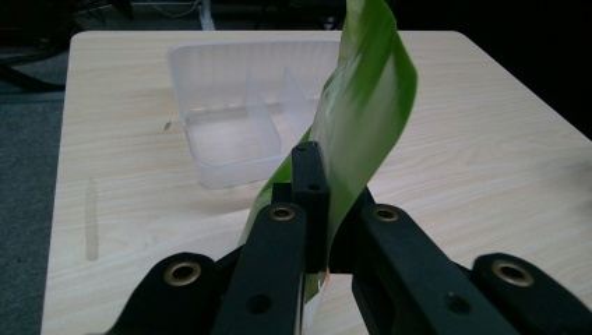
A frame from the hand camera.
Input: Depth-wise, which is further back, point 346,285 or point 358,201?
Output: Point 346,285.
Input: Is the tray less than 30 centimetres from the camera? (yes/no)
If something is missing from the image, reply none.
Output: No.
